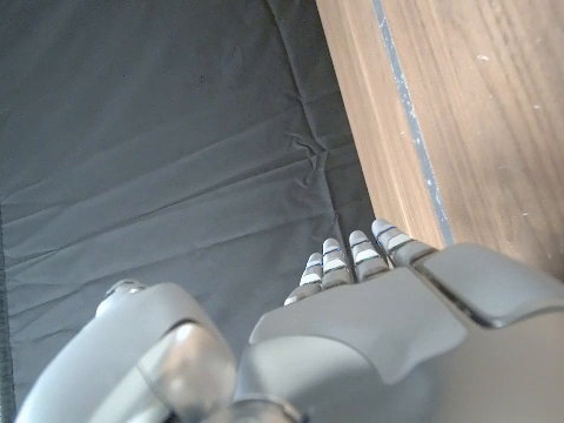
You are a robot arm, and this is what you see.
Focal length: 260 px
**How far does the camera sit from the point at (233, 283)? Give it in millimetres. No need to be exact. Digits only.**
527

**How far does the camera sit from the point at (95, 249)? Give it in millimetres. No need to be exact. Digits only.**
596

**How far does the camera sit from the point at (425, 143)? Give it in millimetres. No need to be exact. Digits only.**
218

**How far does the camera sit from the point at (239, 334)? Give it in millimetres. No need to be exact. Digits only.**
512

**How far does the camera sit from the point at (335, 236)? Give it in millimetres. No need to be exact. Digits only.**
497

